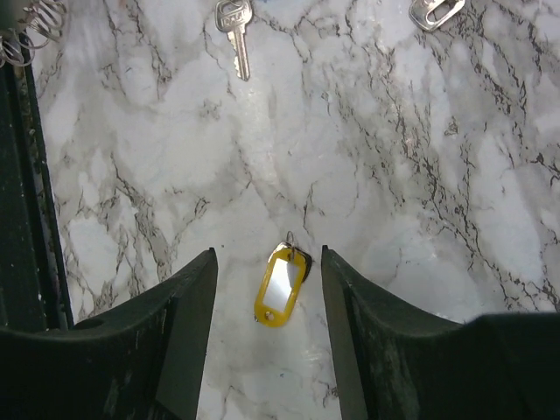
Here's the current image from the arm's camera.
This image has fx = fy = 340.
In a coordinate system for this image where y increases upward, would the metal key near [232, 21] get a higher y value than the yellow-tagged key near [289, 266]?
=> Yes.
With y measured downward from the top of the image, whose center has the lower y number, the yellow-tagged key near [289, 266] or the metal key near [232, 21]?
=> The metal key.
